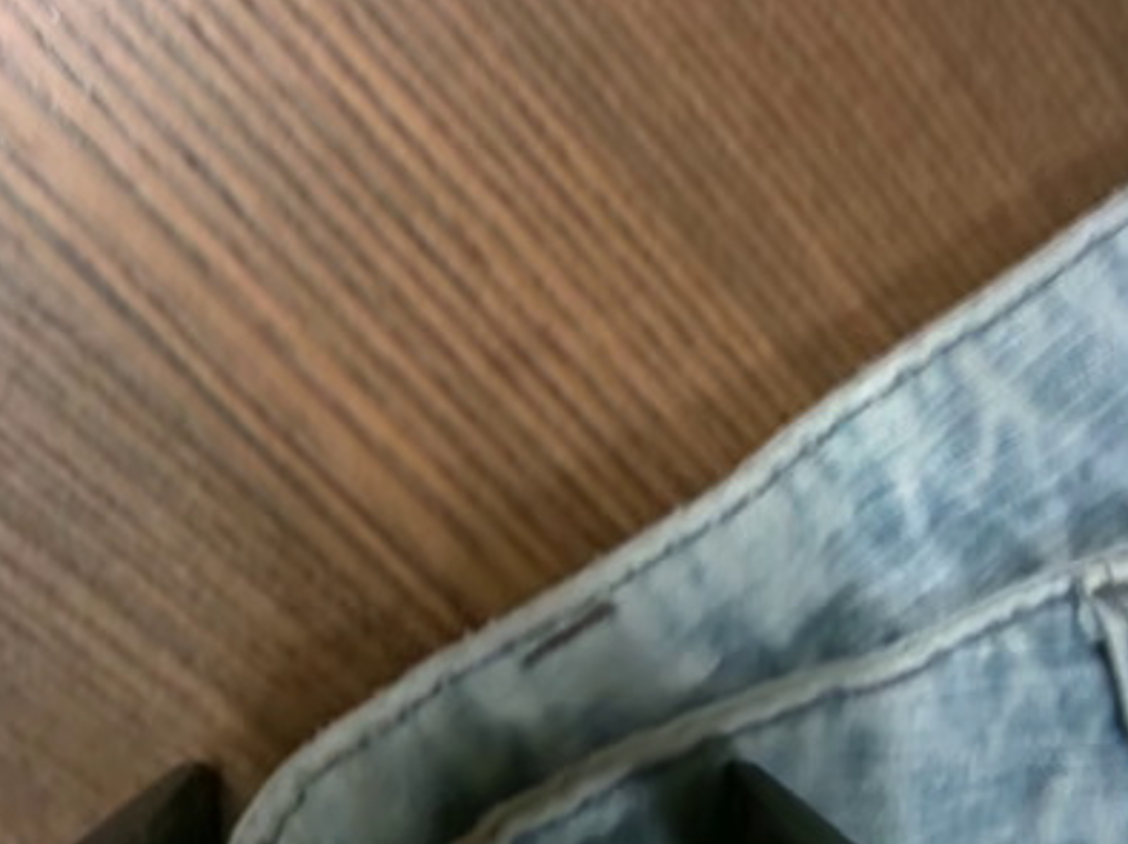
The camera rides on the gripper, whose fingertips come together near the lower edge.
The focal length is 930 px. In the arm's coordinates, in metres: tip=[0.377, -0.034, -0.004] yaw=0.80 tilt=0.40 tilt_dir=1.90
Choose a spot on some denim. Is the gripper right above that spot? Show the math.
Denim: at (1009, 610)
Spot straight below the gripper: (461, 805)
Error right in the picture ~ 0.066 m
Error up in the picture ~ 0.018 m
Picture right, in the arm's axes = (cos(yaw), sin(yaw)) = (cos(0.80), sin(0.80)) = (0.697, 0.717)
Picture up, in the arm's axes = (-sin(yaw), cos(yaw)) = (-0.717, 0.697)
Move = error right * picture right + error up * picture up = 0.066 * (0.697, 0.717) + 0.018 * (-0.717, 0.697) = (0.033, 0.060) m
Target = tip + move = (0.377, -0.034) + (0.033, 0.060) = (0.410, 0.026) m
Distance to move = sqrt(0.033**2 + 0.060**2) = 0.068 m
Lined up (within 0.02 m)? 0.068 >= 0.02, so no
